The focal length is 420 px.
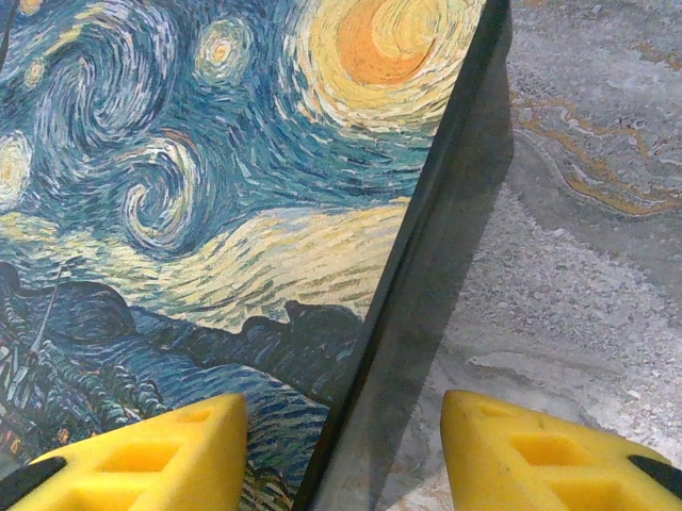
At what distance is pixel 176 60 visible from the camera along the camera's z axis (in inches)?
4.71

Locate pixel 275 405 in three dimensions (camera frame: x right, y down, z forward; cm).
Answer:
(-1.5, 3.2, 9.0)

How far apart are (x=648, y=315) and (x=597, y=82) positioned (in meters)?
0.086

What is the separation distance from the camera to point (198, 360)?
0.101m

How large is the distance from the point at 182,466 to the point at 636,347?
141mm

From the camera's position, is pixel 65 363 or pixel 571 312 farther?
pixel 571 312

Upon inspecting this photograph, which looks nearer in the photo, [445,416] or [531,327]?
[445,416]

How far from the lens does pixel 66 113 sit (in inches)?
5.43

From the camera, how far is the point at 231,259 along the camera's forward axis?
102 mm

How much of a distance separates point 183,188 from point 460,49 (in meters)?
0.077

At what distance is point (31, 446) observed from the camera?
0.401 ft

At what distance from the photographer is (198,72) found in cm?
11.6

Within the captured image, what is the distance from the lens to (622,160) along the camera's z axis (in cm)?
14.5

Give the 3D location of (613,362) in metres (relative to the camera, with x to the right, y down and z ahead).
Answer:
(0.090, 0.036, 0.137)

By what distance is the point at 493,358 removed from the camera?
153 millimetres

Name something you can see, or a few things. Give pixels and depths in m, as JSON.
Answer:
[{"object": "painted box", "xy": [193, 192], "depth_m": 0.111}]

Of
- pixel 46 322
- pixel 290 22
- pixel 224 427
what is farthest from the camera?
pixel 46 322

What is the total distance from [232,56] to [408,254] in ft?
0.239
